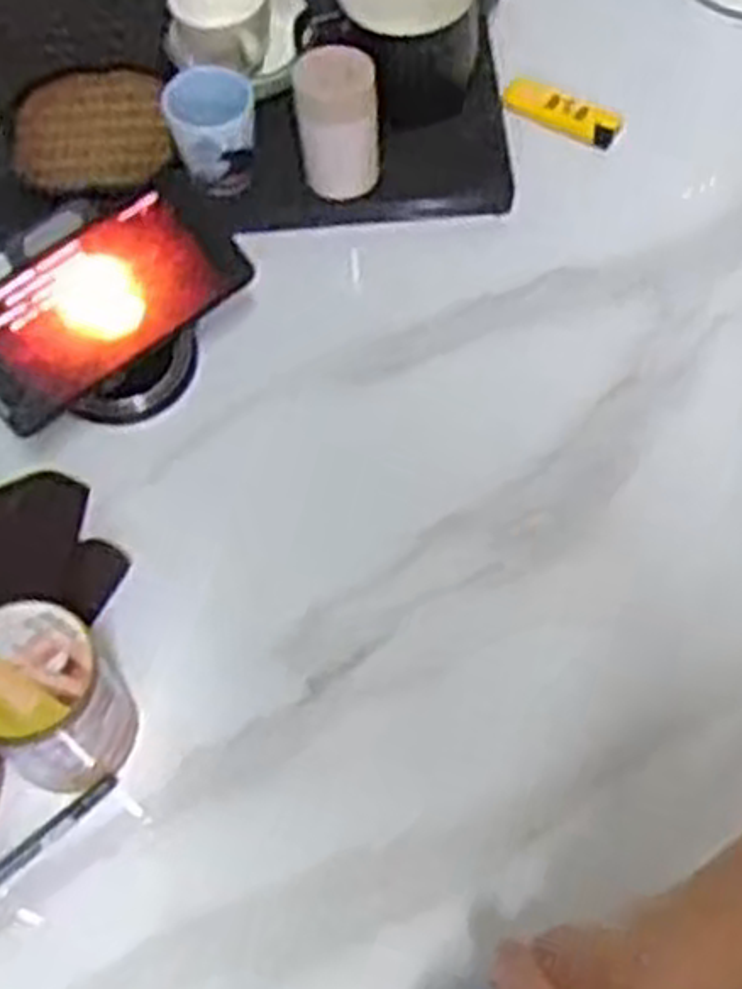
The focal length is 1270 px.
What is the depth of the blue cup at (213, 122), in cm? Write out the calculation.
Endpoints: (211, 65), (212, 195)
Actual size ≈ 8.1 cm
Size in pixels = sqrt((212 - 211)^2 + (195 - 65)^2) = 130 px
Distance = focal length * actual size / size in pixels = 1270 * 8.1 / 130 = 79.1 cm
